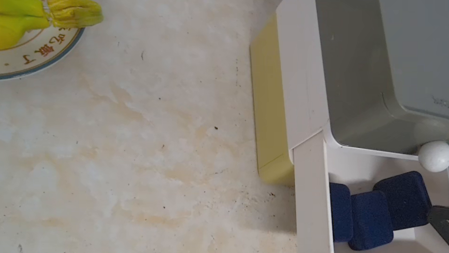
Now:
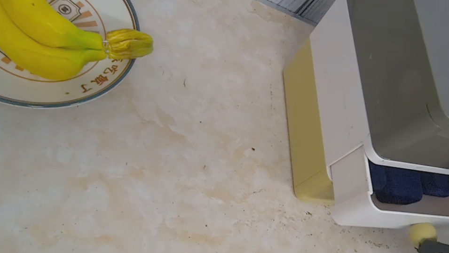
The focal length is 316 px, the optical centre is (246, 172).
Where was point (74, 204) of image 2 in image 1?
[19, 185]
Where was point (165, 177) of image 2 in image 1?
[120, 157]
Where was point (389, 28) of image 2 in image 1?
[351, 6]
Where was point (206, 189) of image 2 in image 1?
[165, 170]
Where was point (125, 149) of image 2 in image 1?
[76, 127]
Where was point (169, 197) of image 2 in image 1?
[124, 178]
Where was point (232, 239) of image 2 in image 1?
[192, 220]
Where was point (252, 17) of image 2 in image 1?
out of view
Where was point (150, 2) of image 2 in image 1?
out of view
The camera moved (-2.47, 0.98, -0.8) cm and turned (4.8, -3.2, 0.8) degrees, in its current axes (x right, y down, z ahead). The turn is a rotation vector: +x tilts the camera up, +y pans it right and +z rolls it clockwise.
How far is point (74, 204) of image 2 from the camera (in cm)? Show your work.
In image 1: (19, 185)
Lens distortion: small
Without the rotation = (19, 185) rotated by (-4.8, 3.2, -0.8) degrees = (44, 214)
Disparity in x = 44 - 74 = -30 px
Pixels from centre = 44 - 246 = -202 px
Depth = (focal length * move right - pixels from centre * move ahead) / disparity = (316 * (-2.47) - (-202) * (-0.8)) / (-30) = (-780.52 - 161.6) / (-30) = -942.12 / (-30) = 31.4 cm
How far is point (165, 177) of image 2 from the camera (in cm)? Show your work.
In image 1: (120, 157)
Lens distortion: small
Without the rotation = (120, 157) rotated by (-4.8, 3.2, -0.8) degrees = (140, 185)
Disparity in x = 140 - 165 = -25 px
Pixels from centre = 140 - 246 = -106 px
Depth = (focal length * move right - pixels from centre * move ahead) / disparity = (316 * (-2.47) - (-106) * (-0.8)) / (-25) = (-780.52 - 84.8) / (-25) = -865.32 / (-25) = 34.6 cm
